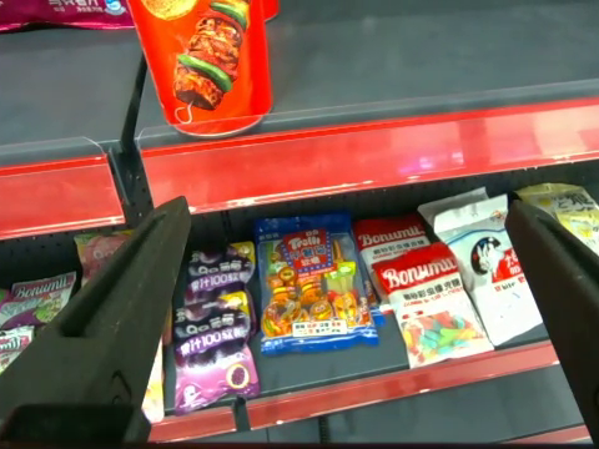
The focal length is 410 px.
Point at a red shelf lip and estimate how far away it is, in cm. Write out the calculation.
Pixel: (14, 201)
Edge pixels: (14, 166), (23, 235)
Size in pixels = √((23 - 14)² + (235 - 166)²) = 70 px
Real size ≈ 4.0 cm
Distance from the camera = focal length · real size / size in pixels = 410 · 4.0 / 70 = 23.4 cm
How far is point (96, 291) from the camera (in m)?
0.089
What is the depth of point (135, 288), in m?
0.091
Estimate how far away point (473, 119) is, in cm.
23.7
